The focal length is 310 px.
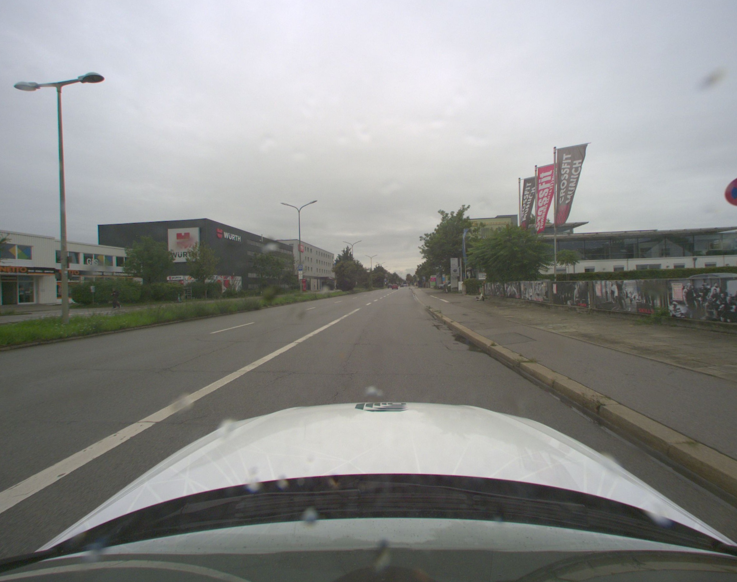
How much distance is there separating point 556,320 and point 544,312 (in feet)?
10.4

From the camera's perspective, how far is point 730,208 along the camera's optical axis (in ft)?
13.6

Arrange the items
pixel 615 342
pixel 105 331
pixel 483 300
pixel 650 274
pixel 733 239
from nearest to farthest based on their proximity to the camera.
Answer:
pixel 615 342 → pixel 105 331 → pixel 483 300 → pixel 650 274 → pixel 733 239

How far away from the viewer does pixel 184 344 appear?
9.26 meters

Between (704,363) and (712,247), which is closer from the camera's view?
(704,363)

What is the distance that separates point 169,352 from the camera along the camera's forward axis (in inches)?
316

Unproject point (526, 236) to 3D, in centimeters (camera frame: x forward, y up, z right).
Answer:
(1855, 328, 952)

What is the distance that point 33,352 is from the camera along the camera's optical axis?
8.54 m

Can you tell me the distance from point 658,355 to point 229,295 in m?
51.9

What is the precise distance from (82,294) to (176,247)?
1927cm

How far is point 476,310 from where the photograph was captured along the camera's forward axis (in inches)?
648

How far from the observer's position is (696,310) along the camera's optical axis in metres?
7.20

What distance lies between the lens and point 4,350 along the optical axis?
26.4ft

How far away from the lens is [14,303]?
37.9 metres

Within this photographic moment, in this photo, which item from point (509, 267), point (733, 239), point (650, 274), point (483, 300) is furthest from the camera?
point (733, 239)

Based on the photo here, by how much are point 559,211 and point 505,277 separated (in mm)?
4908

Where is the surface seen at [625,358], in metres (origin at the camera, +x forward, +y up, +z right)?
(5.39, -1.17, 4.52)

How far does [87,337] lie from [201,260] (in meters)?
36.6

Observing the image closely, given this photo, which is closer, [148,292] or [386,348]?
[386,348]

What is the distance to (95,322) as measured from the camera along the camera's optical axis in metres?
11.8

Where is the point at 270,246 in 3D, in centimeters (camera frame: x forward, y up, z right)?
(7186, 999, -2230)

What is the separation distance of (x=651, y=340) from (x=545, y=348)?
221 centimetres

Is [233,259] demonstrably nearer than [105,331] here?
No
